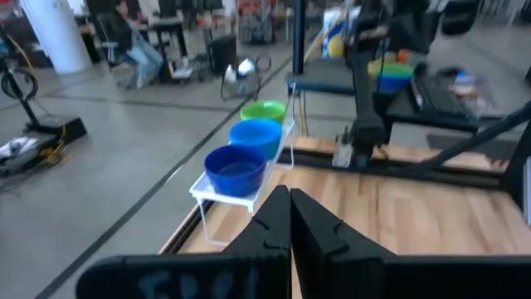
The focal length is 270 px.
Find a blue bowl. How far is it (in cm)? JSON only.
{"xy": [235, 163], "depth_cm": 57.3}
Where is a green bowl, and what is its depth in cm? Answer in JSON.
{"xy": [270, 109], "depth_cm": 75.6}
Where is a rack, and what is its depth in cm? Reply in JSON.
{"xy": [203, 193], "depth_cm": 51.1}
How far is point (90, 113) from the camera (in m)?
3.663
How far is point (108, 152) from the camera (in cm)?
274.4
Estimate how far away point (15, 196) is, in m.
2.209
